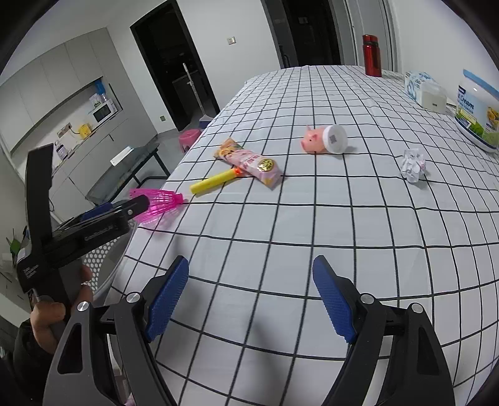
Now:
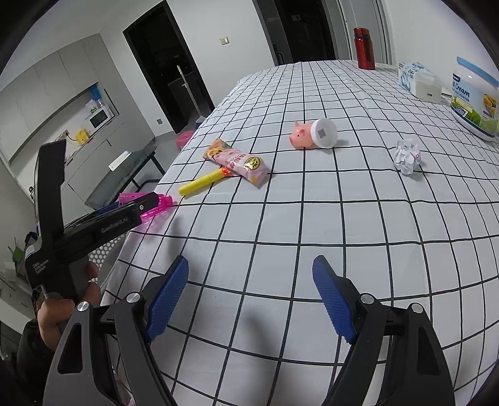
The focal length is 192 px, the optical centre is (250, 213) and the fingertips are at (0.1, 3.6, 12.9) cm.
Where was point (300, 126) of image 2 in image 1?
[312, 131]
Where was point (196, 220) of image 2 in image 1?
[208, 218]
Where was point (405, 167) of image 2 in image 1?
[411, 176]
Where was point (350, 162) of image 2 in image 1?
[359, 169]
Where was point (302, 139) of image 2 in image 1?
[315, 143]
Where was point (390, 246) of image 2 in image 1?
[397, 249]
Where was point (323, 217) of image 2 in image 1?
[335, 220]
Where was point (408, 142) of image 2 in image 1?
[414, 152]
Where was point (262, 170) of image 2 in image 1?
[275, 172]
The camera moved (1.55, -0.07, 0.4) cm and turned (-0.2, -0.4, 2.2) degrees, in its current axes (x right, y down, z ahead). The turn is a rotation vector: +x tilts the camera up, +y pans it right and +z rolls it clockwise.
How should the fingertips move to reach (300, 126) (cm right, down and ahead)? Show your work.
Same point in image 1: (312, 131)
Lens distortion: too large to triangulate
Depth by eye ≈ 22.5 cm
Right of the camera ≈ 6.5 cm
Down from the camera ≈ -11.1 cm
Offset = (right, down, depth) − fingertips = (6.5, -11.1, 22.5) − (0.1, 3.6, 12.9) = (6.4, -14.7, 9.6) cm
Between the fingers? no
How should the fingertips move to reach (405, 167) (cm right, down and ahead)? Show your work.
Same point in image 1: (411, 176)
Lens distortion: too large to triangulate
Depth by eye ≈ 15.4 cm
Right of the camera ≈ 16.8 cm
Down from the camera ≈ -4.9 cm
Offset = (right, down, depth) − fingertips = (16.8, -4.9, 15.4) − (0.1, 3.6, 12.9) = (16.7, -8.5, 2.5) cm
Between the fingers? no
